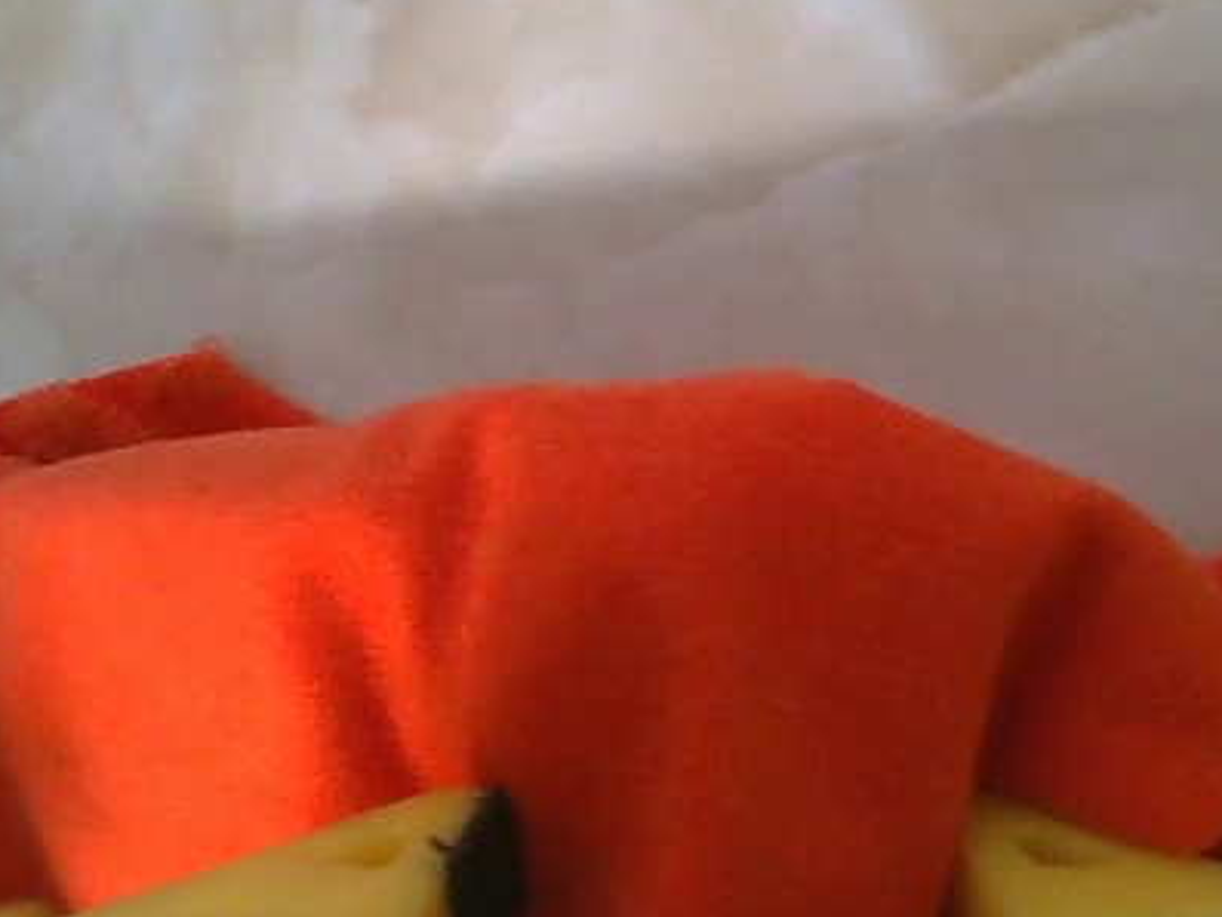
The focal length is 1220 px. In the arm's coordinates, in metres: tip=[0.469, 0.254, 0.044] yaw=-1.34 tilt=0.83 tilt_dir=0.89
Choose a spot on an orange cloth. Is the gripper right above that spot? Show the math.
Orange cloth: at (740, 623)
Going straight down, the gripper lands at: (716, 849)
Offset right in the image ≈ 0.010 m
Offset up in the image ≈ 0.017 m
Image right, in the arm's axes = (cos(yaw), sin(yaw)) = (cos(-1.34), sin(-1.34)) = (0.229, -0.973)
Image up, in the arm's axes = (-sin(yaw), cos(yaw)) = (0.973, 0.229)
Move = offset right × image right + offset up × image up = 0.010 × (0.229, -0.973) + 0.017 × (0.973, 0.229) = (0.019, -0.006) m
Target = tip + move = (0.469, 0.254) + (0.019, -0.006) = (0.488, 0.248) m
Length of the move = √(0.019² + (-0.006)²) = 0.01992 m
Lined up (within 0.02 m)? 0.01992 < 0.02, so yes
